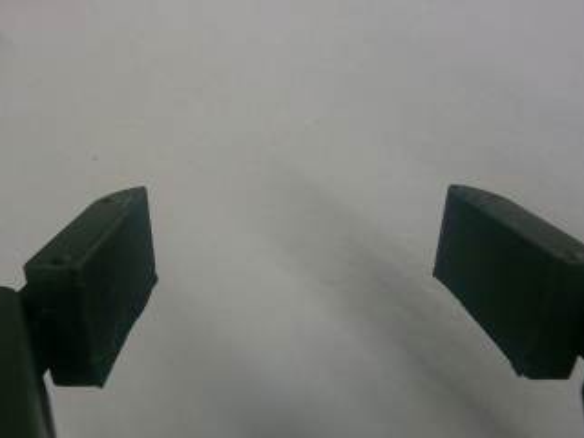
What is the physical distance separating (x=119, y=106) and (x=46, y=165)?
49mm

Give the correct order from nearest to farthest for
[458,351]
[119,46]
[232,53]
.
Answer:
[458,351], [232,53], [119,46]

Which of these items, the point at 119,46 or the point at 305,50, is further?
the point at 119,46

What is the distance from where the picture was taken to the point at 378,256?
14.3 centimetres

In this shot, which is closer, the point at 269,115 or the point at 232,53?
the point at 269,115

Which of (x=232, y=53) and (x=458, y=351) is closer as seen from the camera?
(x=458, y=351)

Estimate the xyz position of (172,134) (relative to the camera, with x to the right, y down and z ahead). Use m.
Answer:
(-0.057, -0.041, 0.187)

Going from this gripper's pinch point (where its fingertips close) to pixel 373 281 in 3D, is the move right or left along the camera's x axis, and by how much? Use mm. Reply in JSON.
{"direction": "right", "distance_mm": 26}

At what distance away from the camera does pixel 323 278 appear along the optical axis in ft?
0.47

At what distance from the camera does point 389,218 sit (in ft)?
0.48

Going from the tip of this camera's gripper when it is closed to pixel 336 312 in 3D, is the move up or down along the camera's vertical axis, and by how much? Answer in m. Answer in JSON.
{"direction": "down", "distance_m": 0.026}

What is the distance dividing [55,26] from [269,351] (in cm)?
24.7

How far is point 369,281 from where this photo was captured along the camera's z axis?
0.14 metres

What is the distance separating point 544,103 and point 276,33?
12.1 cm

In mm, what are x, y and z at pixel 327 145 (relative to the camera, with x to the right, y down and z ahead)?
(15, -31, 165)

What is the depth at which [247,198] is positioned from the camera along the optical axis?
0.17 m

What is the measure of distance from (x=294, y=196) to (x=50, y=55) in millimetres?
191

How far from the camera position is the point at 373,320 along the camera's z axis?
135 millimetres

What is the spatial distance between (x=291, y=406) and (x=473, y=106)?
12.9cm

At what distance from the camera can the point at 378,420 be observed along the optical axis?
0.12m

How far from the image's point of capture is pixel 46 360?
0.07m

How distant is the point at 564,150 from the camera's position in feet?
0.47

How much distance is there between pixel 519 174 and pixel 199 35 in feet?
0.55

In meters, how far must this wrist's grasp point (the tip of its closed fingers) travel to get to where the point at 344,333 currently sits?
0.04

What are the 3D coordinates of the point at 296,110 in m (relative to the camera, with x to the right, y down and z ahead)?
(0.002, -0.048, 0.176)

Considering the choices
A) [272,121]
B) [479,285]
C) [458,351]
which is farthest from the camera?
[272,121]

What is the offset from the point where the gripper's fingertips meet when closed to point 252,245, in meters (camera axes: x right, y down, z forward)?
(-0.017, 0.004, 0.043)
